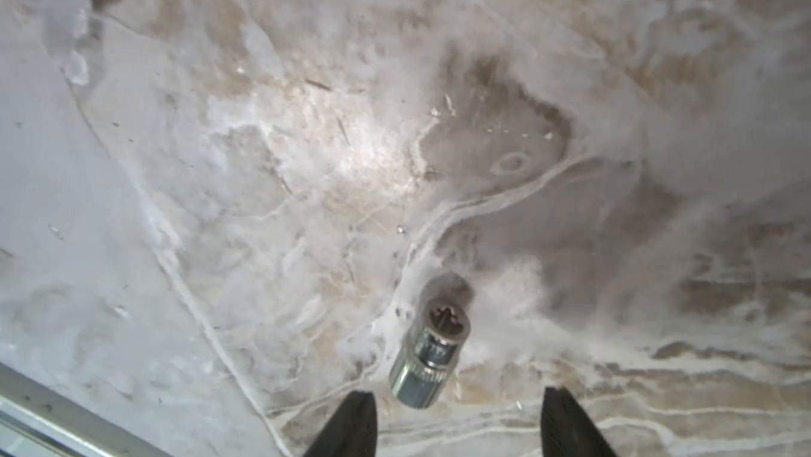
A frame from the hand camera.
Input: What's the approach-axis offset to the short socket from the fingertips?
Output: 0.6 inches
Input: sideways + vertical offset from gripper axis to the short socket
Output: left 0.2 inches; up 0.3 inches
